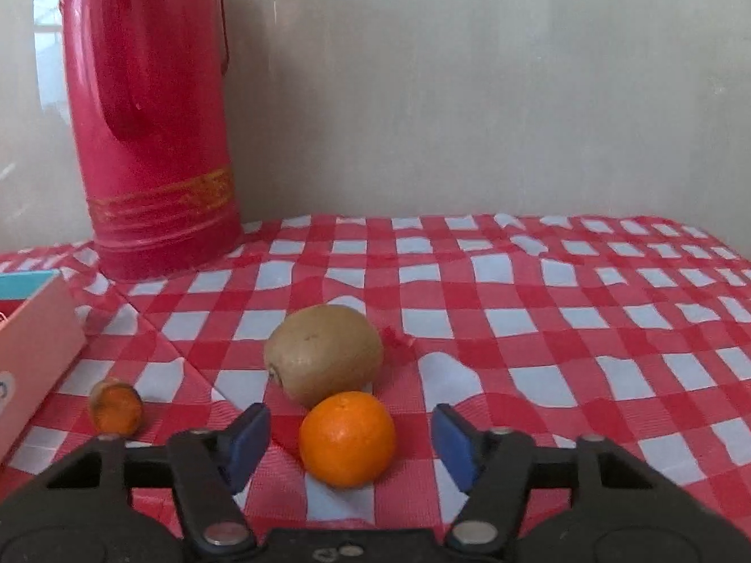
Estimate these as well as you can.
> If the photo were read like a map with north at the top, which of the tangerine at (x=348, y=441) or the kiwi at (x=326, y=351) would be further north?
the kiwi
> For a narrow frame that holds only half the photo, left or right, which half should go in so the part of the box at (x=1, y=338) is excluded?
right
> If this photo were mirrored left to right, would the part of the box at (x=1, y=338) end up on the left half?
no
